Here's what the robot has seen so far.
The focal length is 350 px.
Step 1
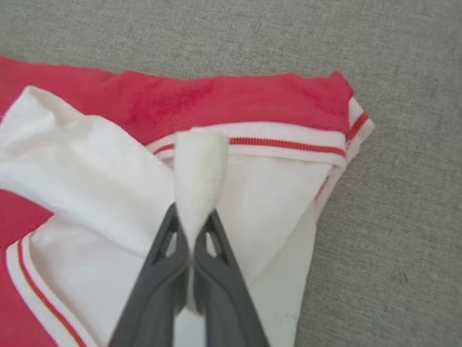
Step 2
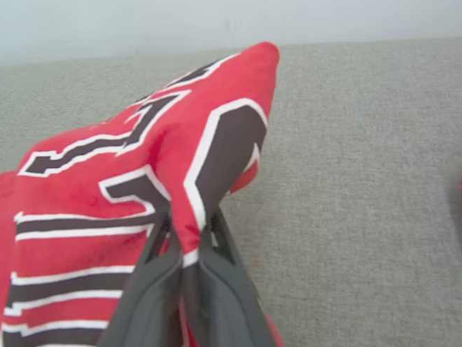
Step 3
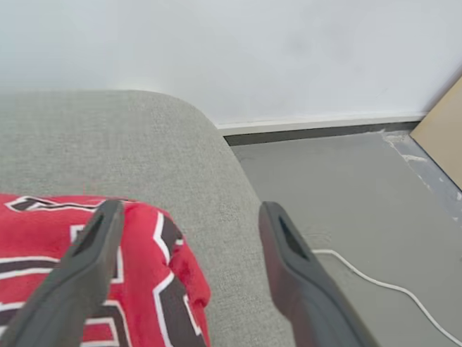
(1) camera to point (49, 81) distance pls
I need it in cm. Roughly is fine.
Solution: 53 centimetres
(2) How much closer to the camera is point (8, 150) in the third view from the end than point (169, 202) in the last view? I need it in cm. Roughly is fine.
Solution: 13 centimetres
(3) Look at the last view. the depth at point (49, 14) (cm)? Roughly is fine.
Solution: 45 centimetres
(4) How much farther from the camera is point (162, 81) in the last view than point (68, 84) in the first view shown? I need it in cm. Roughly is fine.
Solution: 45 centimetres
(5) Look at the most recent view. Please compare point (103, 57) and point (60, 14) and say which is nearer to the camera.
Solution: point (60, 14)
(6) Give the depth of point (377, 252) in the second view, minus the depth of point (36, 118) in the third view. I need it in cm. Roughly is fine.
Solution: -10 centimetres
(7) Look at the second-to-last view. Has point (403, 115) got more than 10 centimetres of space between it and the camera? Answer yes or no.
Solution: yes
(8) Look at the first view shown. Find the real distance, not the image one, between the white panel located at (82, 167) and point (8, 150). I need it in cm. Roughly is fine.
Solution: 4 centimetres
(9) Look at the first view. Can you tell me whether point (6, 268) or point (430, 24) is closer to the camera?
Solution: point (6, 268)
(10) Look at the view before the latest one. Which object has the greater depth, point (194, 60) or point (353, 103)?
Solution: point (194, 60)
